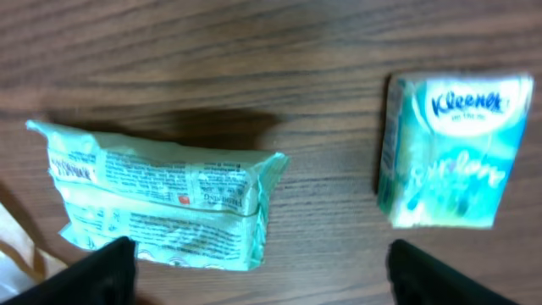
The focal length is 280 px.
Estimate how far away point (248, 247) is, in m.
0.139
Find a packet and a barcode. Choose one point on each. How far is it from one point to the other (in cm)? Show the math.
Packet: at (175, 196), depth ≈ 13.2 cm
Barcode: at (69, 169), depth ≈ 13.6 cm
Difference across the image ≈ 5.7 cm
Depth difference = 13.6 − 13.2 = 0.4 cm
Distance = √(difference across the image² + depth difference²) = √(5.7² + 0.4²) = 5.7 cm
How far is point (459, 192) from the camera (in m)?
0.130
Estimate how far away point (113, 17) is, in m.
0.126
